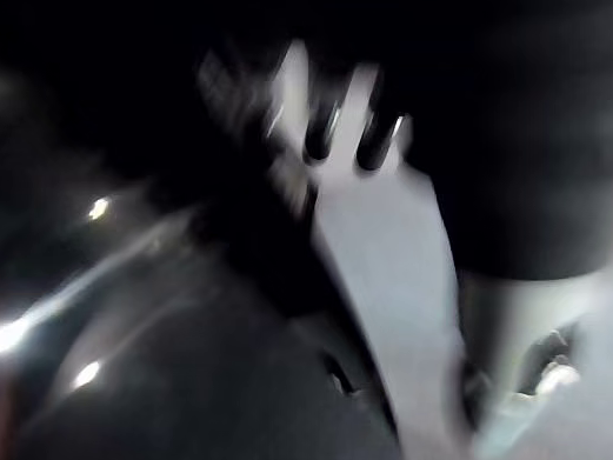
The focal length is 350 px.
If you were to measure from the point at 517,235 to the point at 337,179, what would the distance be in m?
0.112

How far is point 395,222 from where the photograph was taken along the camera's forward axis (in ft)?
0.372

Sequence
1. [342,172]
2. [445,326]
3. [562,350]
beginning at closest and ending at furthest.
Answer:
[562,350] < [445,326] < [342,172]

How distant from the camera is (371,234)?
119 mm

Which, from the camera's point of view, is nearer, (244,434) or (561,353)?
(561,353)

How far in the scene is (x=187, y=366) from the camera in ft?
0.508

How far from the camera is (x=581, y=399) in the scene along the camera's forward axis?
0.110 meters

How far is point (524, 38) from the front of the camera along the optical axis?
0.045m

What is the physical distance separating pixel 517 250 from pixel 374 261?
0.061 meters

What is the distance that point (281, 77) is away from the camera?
107 mm

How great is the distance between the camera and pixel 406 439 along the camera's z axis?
0.413ft

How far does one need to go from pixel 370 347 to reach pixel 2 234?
19.0 centimetres

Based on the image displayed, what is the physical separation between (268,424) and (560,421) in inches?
5.23

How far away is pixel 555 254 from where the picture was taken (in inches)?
2.32

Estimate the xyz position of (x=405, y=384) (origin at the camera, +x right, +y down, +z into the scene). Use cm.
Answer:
(3.4, 5.3, 11.8)

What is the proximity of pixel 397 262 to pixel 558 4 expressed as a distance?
0.272 ft

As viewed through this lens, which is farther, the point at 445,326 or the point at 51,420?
the point at 51,420

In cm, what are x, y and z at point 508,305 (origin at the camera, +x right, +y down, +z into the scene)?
(4.1, 1.5, 6.9)

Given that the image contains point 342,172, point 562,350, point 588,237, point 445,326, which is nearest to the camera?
point 588,237

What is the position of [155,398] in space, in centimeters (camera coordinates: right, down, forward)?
(-8.3, 9.4, 20.2)

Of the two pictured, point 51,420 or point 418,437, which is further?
point 51,420

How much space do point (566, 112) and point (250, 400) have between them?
0.528 feet

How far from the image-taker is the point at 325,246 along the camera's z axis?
126 mm
